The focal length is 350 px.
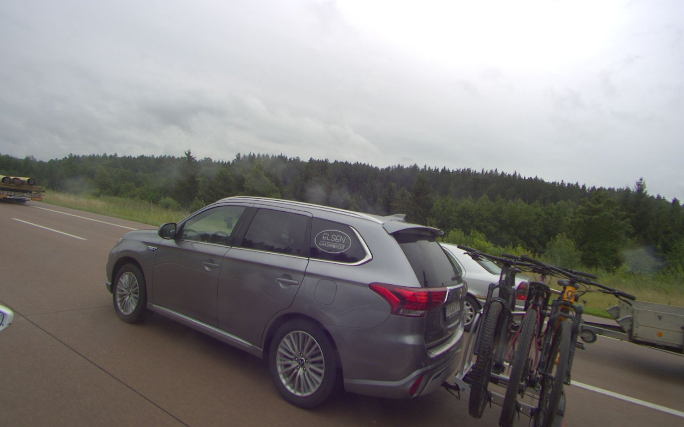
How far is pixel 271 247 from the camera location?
3357mm

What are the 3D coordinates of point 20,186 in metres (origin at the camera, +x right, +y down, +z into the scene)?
(-19.97, -2.19, 21.72)

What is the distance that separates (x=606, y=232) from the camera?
35.1 m

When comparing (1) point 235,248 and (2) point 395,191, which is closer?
(1) point 235,248

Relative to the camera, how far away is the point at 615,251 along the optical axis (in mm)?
33998

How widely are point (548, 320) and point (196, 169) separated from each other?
7842 cm

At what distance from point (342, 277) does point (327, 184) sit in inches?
2096

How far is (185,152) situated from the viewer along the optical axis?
72112 millimetres

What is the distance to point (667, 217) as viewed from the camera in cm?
5236

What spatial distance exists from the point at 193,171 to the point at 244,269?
78.0 metres

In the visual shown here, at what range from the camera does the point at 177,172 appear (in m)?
71.4

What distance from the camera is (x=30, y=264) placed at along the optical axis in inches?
263

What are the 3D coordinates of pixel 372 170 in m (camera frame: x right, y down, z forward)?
(4.90, -8.55, 59.32)

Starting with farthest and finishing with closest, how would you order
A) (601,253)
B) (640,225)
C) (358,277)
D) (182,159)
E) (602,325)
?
(182,159), (640,225), (601,253), (602,325), (358,277)

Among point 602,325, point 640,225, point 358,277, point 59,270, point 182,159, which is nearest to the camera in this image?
point 358,277

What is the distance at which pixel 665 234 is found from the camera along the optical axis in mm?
53134

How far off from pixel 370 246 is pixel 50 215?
21903 millimetres

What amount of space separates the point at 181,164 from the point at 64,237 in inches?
2634

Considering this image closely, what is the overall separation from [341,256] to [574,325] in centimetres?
436

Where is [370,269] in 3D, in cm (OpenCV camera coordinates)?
(21, 35, 274)

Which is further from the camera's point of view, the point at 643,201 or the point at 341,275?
the point at 643,201

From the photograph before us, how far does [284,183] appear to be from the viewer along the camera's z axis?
71152 mm

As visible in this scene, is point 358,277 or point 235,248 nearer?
point 358,277
